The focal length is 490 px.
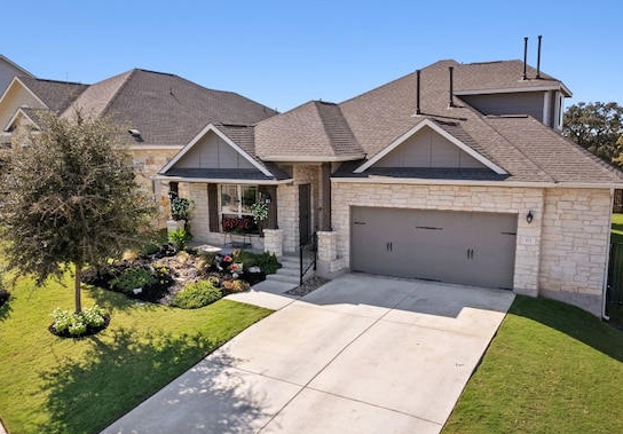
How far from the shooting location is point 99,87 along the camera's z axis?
26757mm

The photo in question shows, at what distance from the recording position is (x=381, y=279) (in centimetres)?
1464

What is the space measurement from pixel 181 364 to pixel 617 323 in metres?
10.6

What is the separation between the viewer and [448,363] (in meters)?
9.18

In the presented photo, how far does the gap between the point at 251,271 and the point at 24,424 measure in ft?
24.5

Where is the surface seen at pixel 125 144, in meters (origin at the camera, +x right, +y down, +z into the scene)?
(-4.34, -1.68, 11.41)

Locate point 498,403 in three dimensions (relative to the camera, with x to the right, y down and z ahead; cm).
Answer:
(304, 304, 782)

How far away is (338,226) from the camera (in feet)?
50.6

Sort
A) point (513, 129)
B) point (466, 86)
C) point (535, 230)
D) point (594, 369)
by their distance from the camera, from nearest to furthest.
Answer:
point (594, 369)
point (535, 230)
point (513, 129)
point (466, 86)

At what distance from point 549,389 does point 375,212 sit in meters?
7.66

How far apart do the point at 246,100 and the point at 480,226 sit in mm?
21206

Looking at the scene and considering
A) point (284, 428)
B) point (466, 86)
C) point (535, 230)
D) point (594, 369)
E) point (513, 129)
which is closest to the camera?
point (284, 428)

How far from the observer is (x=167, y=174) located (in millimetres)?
17360

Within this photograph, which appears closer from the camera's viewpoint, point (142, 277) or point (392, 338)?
point (392, 338)

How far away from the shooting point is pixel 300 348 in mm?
10033

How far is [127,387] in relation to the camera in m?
8.86

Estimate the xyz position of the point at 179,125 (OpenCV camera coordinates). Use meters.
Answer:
(-6.24, -4.32, 23.09)

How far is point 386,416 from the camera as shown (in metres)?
7.59

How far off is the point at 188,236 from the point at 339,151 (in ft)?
22.2

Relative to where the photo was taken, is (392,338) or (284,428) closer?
(284,428)

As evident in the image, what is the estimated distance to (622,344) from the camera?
1068 centimetres

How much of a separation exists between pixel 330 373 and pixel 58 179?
6.69 m
